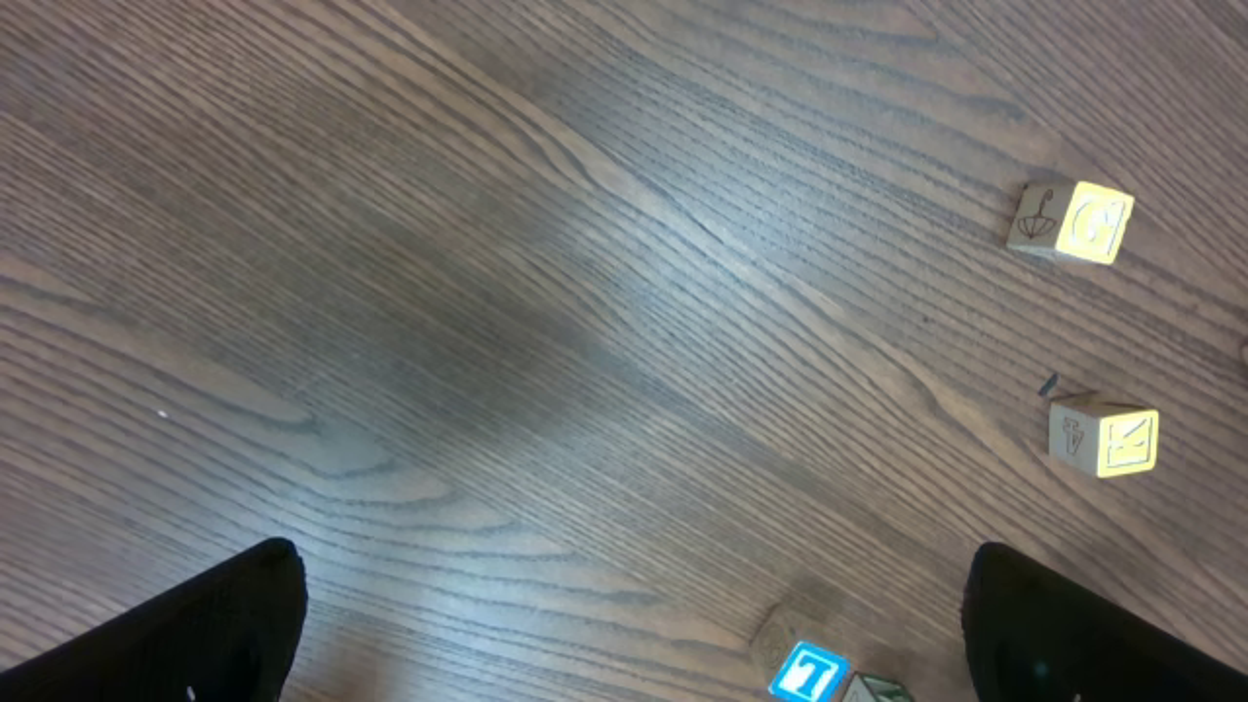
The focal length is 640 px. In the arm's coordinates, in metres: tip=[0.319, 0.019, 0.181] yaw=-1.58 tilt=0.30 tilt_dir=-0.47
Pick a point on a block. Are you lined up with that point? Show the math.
Block: at (1067, 227)
Spot straight below the gripper: (566, 349)
Error right in the picture ≈ 0.211 m
Error up in the picture ≈ 0.056 m
Picture right, in the arm's axes = (cos(yaw), sin(yaw)) = (cos(-1.58), sin(-1.58)) = (-0.009, -1.000)
Picture up, in the arm's axes = (-sin(yaw), cos(yaw)) = (1.000, -0.009)
Move = error right * picture right + error up * picture up = 0.211 * (-0.009, -1.000) + 0.056 * (1.000, -0.009) = (0.054, -0.212) m
Goal = tip + move = (0.319, 0.019) + (0.054, -0.212) = (0.373, -0.193) m
Length of the move = sqrt(0.054^2 + (-0.212)^2) = 0.219 m
Lined up (within 0.02 m)? 0.219 >= 0.02, so no
